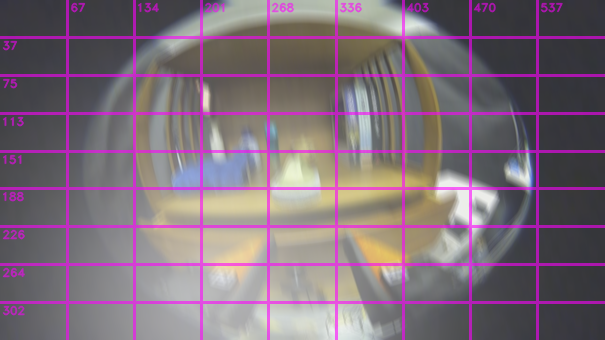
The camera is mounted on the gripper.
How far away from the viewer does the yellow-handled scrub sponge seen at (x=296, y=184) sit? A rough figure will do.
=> 21 cm
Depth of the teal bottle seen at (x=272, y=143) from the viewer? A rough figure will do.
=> 45 cm
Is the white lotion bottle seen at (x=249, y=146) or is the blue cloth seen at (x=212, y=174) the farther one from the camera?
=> the white lotion bottle
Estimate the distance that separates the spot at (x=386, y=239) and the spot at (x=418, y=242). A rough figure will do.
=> 7 cm
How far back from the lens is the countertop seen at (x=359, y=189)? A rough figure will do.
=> 24 cm
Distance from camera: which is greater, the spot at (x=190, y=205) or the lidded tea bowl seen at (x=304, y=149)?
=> the lidded tea bowl seen at (x=304, y=149)
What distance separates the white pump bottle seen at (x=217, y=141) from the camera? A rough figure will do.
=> 42 cm
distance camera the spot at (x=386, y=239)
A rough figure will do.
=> 14 cm
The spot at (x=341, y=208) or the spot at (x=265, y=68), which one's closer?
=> the spot at (x=341, y=208)
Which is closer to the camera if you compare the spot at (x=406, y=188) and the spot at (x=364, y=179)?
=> the spot at (x=406, y=188)
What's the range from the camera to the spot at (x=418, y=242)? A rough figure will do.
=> 15 cm
